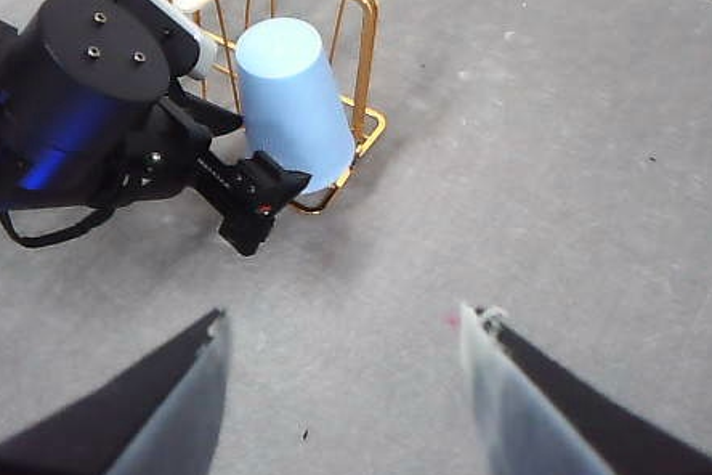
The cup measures 68mm across.
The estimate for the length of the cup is 128mm.
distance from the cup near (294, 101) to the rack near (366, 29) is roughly 74mm
